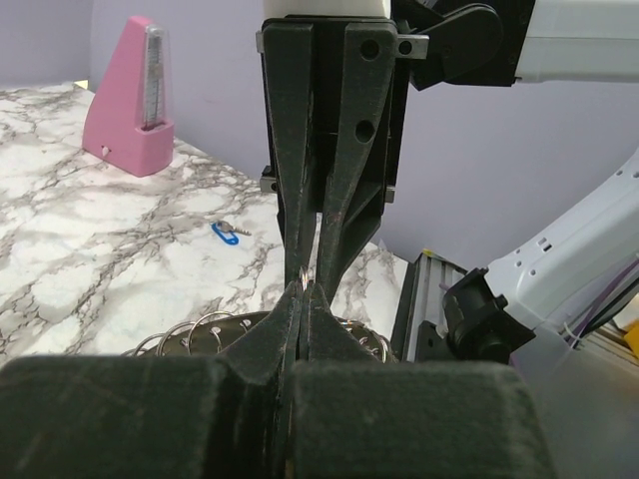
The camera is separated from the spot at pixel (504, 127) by 60 centimetres.
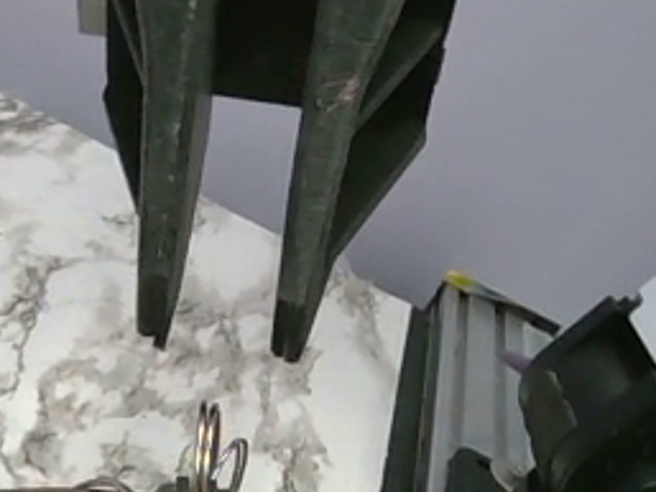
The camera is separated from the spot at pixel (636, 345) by 40 centimetres.
